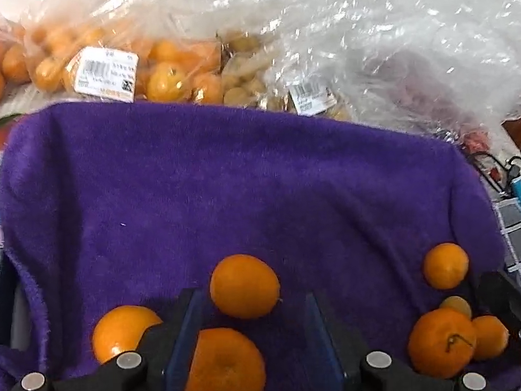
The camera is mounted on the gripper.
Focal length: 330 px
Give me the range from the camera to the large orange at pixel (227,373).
~124 mm
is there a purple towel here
yes
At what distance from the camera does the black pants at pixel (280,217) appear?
not found
